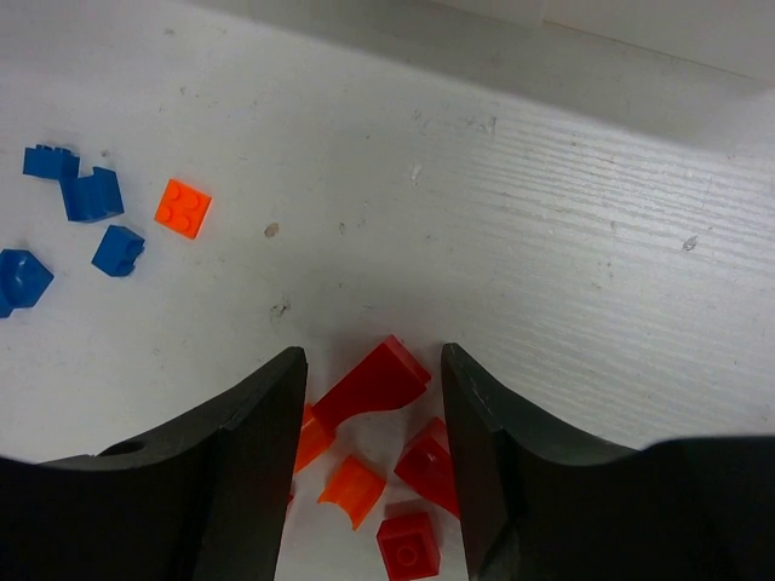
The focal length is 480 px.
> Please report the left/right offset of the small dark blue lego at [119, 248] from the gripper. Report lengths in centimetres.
8.9 cm left, roughly.
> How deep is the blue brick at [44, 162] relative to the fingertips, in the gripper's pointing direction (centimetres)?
Roughly 6.3 cm.
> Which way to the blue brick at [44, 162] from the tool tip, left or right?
The blue brick at [44, 162]? left.
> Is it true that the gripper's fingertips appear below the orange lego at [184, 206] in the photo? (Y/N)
Y.
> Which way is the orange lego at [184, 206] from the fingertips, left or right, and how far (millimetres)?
Roughly 65 mm left for the orange lego at [184, 206].
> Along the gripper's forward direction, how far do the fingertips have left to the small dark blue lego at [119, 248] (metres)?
Still 0.037 m.
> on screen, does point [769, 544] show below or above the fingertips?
In the photo, point [769, 544] is below the fingertips.
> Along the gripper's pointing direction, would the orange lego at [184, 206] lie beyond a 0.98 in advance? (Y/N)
Y.
